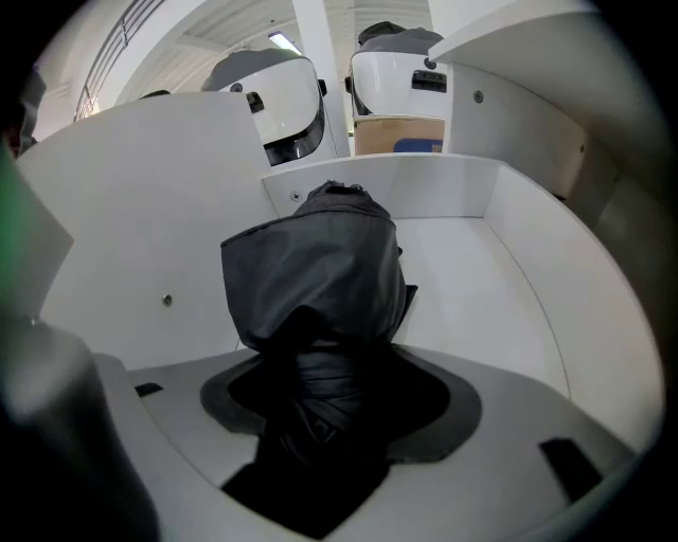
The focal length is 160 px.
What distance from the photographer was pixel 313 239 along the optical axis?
0.082 m

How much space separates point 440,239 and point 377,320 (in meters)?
0.141

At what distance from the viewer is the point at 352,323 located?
0.081 meters

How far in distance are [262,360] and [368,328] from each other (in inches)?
2.41

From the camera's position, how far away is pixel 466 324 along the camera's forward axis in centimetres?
11.0

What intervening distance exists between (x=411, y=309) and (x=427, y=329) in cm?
2.2

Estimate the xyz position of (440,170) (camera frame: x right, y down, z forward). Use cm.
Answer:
(11.6, -11.3, 15.2)

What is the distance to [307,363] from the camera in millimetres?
81

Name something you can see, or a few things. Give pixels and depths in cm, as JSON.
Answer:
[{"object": "umbrella", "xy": [319, 276], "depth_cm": 7.8}]

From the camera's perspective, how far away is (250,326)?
76mm

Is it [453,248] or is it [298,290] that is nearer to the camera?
[298,290]

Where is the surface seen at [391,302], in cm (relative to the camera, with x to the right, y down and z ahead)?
(3.2, 2.1, 9.7)

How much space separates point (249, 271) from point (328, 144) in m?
0.752

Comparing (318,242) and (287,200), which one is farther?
(287,200)

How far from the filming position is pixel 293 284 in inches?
3.03

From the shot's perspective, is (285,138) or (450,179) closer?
(450,179)

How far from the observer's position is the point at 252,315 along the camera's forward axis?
7.7cm

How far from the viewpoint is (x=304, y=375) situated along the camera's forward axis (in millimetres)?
80
